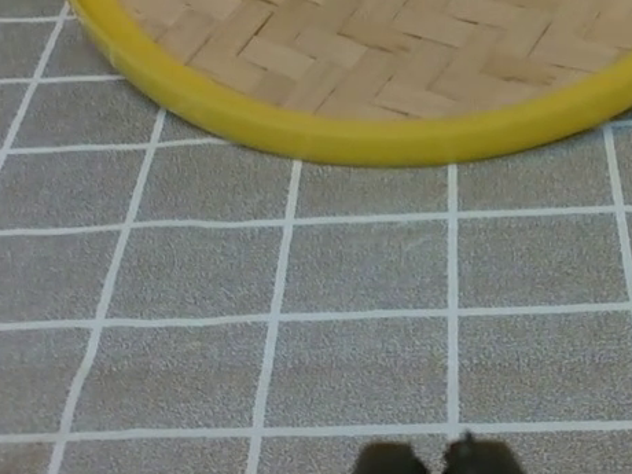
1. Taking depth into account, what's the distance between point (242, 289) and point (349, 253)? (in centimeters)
3 centimeters
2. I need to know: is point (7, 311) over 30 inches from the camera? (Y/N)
N
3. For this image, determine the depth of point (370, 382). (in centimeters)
31 centimeters
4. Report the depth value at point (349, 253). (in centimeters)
35 centimeters
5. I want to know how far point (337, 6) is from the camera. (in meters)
0.42 meters
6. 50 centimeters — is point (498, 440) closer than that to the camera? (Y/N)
Y
